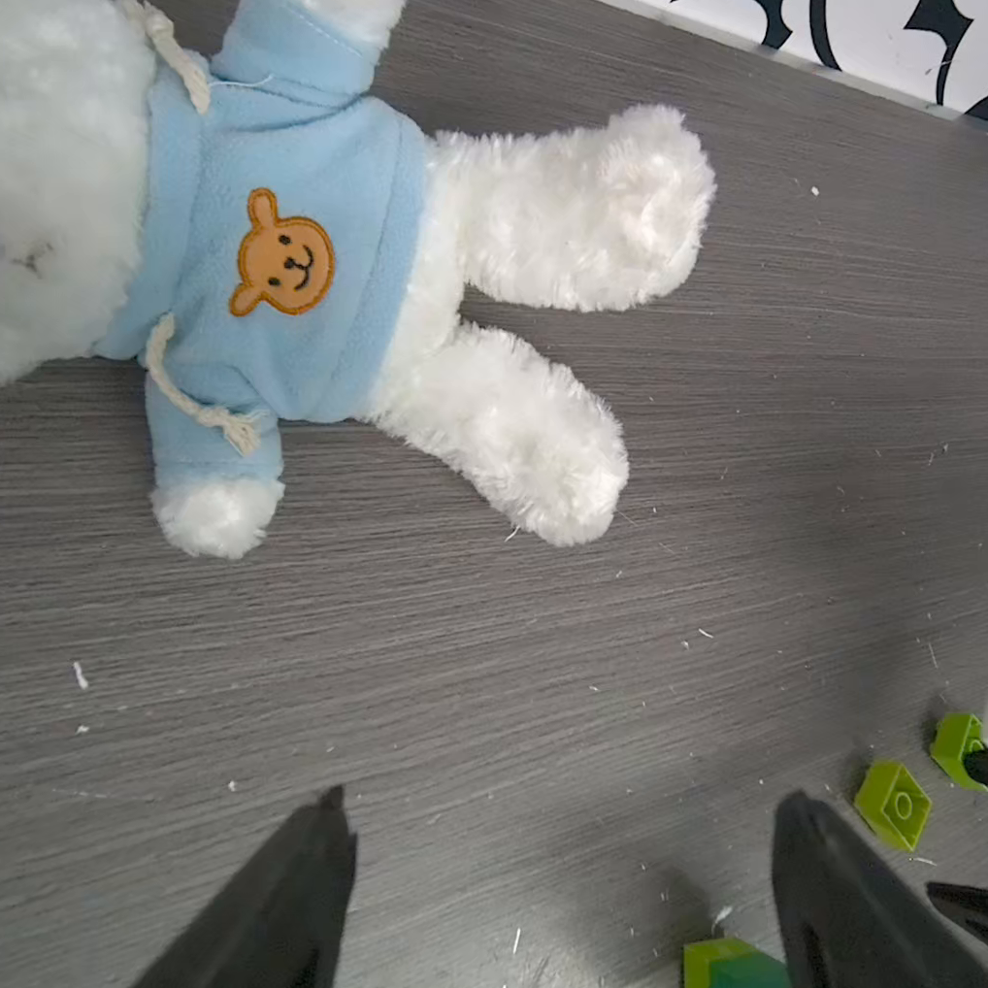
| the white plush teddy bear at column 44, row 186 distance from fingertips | 20.4 cm |
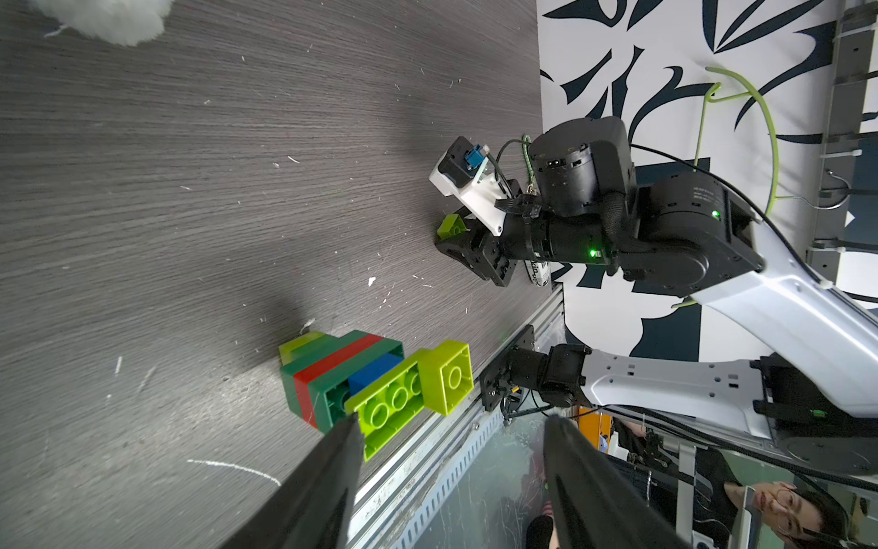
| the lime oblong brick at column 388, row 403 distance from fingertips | 9.3 cm |
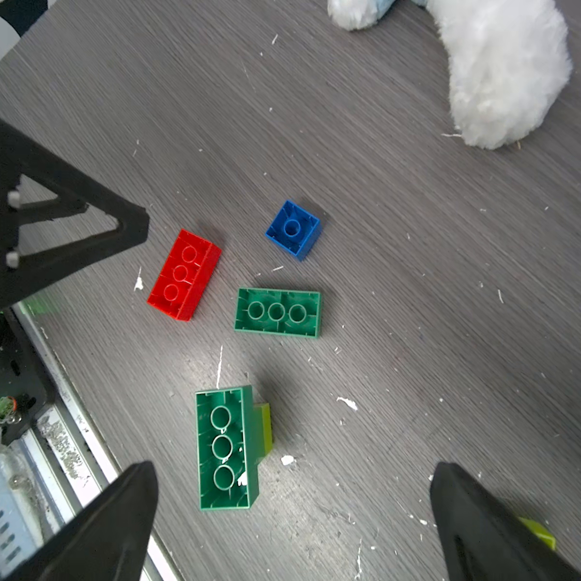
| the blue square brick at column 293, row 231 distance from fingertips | 18.8 cm |
